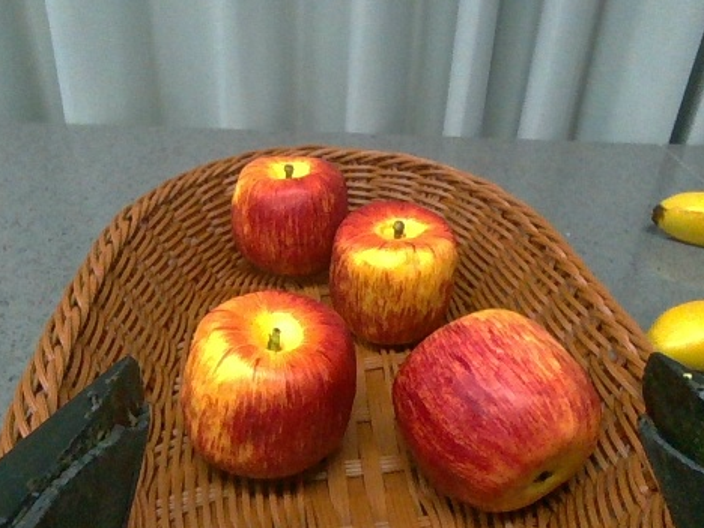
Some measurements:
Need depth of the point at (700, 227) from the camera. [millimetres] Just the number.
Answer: 444
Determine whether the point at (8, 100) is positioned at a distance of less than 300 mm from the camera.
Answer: No
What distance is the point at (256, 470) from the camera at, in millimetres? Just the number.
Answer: 221
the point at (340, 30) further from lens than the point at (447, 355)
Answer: Yes
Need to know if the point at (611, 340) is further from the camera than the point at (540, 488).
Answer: Yes
